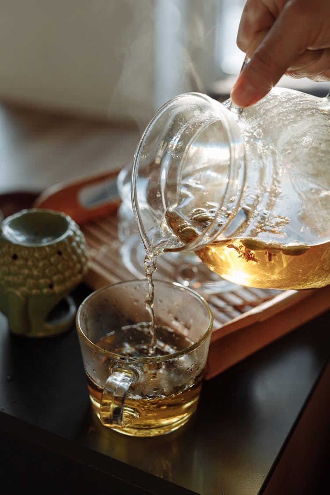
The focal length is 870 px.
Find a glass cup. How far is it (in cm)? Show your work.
Pixel: (137, 367)
Endpoints: (144, 279), (144, 435)
Size in pixels = 435 − 279 = 156 px
Actual size ≈ 9.3 cm
Depth = focal length × actual size ÷ size in pixels = 870 × 9.3 ÷ 156 = 51.9 cm
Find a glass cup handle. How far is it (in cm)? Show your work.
Pixel: (118, 399)
Endpoints: (113, 426), (122, 369)
Size in pixels = √((122 − 113)² + (426 − 369)²) = 58 px
Actual size ≈ 3.1 cm
Depth = focal length × actual size ÷ size in pixels = 870 × 3.1 ÷ 58 = 46.5 cm
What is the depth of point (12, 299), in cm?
59.4
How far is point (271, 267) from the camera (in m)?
0.500
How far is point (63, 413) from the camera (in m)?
0.543
